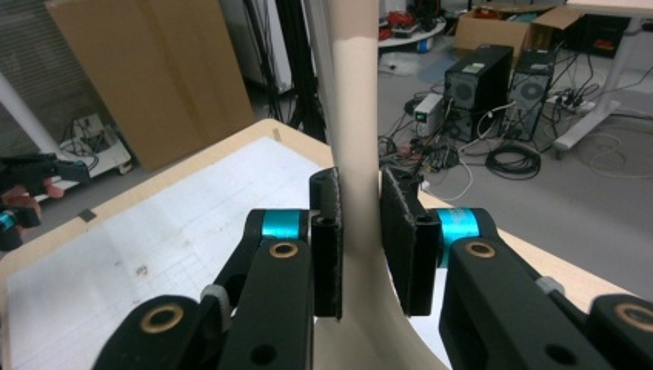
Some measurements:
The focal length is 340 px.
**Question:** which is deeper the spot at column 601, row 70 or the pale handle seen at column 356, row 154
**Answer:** spot at column 601, row 70

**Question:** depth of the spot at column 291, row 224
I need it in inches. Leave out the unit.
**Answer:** 3.3

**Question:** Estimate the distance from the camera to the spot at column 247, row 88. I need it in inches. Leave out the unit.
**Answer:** 98.8

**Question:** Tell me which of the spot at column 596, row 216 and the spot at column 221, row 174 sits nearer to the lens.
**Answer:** spot at column 221, row 174

